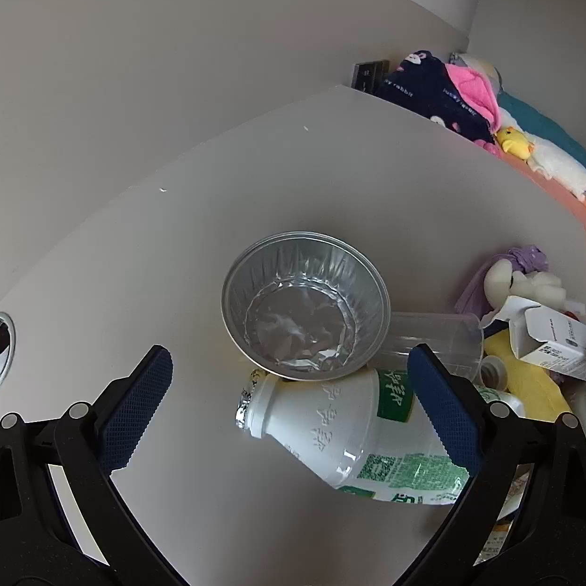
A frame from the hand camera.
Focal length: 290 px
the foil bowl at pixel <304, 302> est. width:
0.081 metres.
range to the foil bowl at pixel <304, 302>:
0.174 metres.
